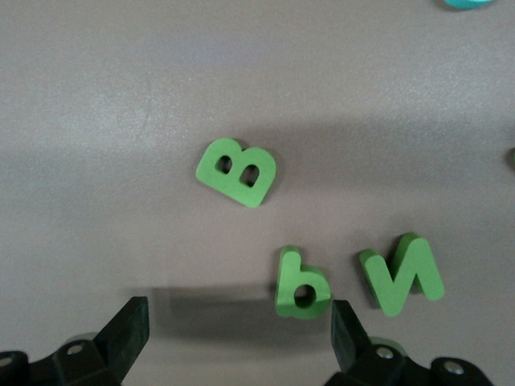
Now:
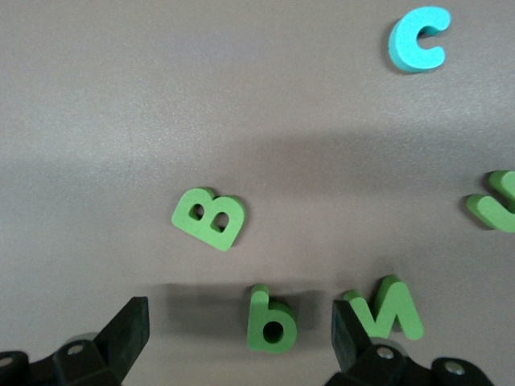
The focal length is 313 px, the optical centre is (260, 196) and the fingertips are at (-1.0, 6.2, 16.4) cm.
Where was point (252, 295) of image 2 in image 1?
[283, 256]
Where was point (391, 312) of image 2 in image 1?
[410, 271]
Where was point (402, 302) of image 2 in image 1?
[423, 260]
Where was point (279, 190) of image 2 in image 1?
[312, 142]
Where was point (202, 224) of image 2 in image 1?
[229, 178]
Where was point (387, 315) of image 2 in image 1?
[406, 274]
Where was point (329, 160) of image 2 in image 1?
[368, 110]
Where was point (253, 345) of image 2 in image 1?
[283, 310]
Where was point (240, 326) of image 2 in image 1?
[268, 293]
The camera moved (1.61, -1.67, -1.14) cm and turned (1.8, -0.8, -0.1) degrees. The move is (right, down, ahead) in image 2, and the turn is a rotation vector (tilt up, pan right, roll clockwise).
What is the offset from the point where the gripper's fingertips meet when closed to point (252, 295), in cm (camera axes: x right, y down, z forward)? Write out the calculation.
Same point in image 1: (283, 256)
Lens distortion: small
Corrected for the turn = (283, 256) rotated by (-1.8, 0.8, 0.1) degrees = (287, 266)
Disparity in x = 287 − 252 = 35 px
Pixels from centre = 287 − 260 = 27 px
Depth = (focal length × move right − pixels from centre × move ahead) / disparity = (313 × 1.61 − 27 × (-1.14)) / 35 = (503.93 − (-30.78)) / 35 = 534.71 / 35 = 15.3 cm
Right of the camera = (x − centre x) × depth / focal length = (252 − 260) × 15.3 / 313 = -0.4 cm
Down from the camera = (y − centre y) × depth / focal length = (295 − 196) × 15.3 / 313 = 4.8 cm
Offset = (right, down, depth) − fingertips = (-0.4, 4.8, 15.3) − (-1.0, 6.2, 16.4) = (0.6, -1.4, -1.1) cm
Would the fingertips close on that exact spot? maybe
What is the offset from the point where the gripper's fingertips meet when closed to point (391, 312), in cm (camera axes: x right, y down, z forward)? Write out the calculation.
Same point in image 1: (410, 271)
Lens distortion: small
Corrected for the turn = (410, 271) rotated by (-1.8, 0.8, 0.1) degrees = (417, 282)
Disparity in y = 282 − 312 = -30 px
Pixels from centre = 282 − 196 = 86 px
Depth = (focal length × move down − pixels from centre × move ahead) / disparity = (313 × (-1.67) − 86 × (-1.14)) / (-30) = (-522.71 − (-98.04)) / (-30) = -424.67 / (-30) = 14.2 cm
Right of the camera = (x − centre x) × depth / focal length = (391 − 260) × 14.2 / 313 = 5.9 cm
Down from the camera = (y − centre y) × depth / focal length = (312 − 196) × 14.2 / 313 = 5.3 cm
Offset = (right, down, depth) − fingertips = (5.9, 5.3, 14.2) − (-1.0, 6.2, 16.4) = (6.9, -0.9, -2.2) cm
Would the fingertips close on that exact spot? no
